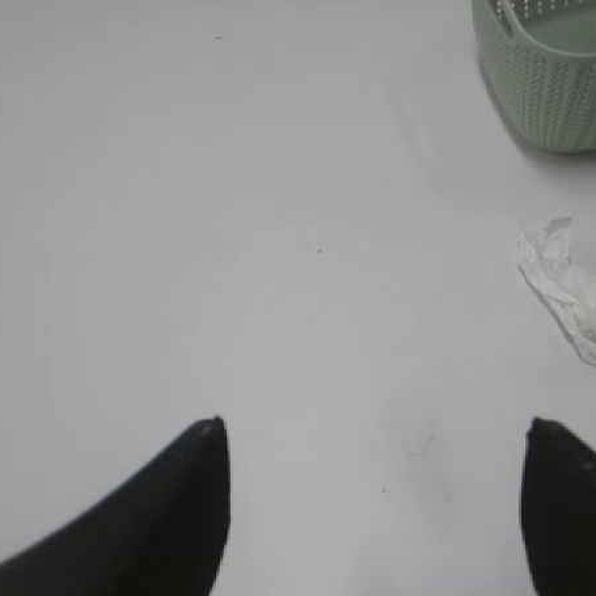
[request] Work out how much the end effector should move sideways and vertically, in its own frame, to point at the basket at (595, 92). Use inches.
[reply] right 4.8 inches and up 2.1 inches
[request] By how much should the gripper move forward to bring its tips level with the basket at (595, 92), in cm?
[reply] 26.7 centimetres
